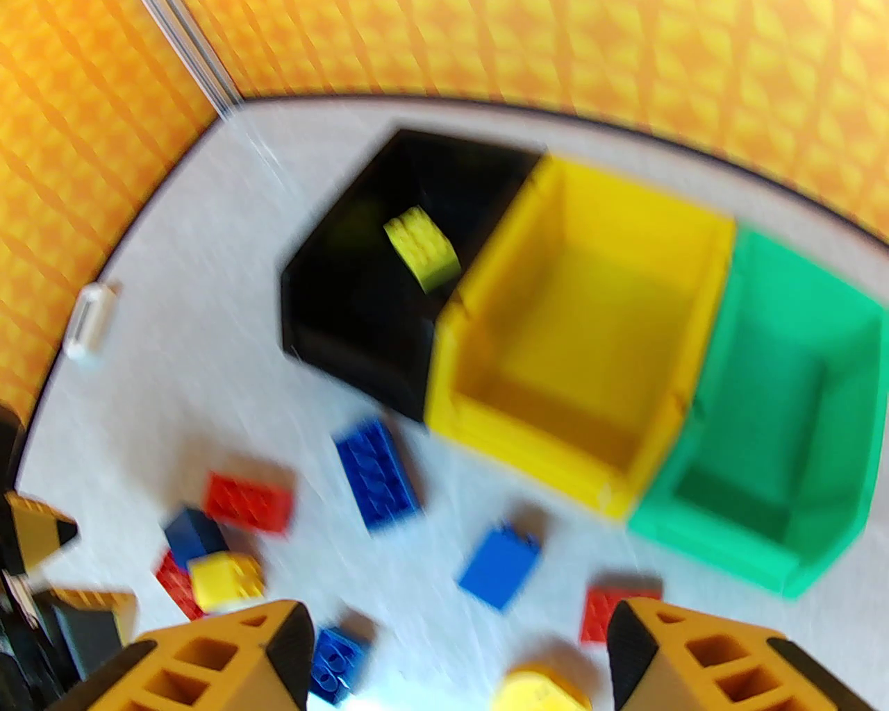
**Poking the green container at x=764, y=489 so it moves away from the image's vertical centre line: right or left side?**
left

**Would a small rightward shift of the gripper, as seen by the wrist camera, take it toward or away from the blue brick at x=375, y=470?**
away from

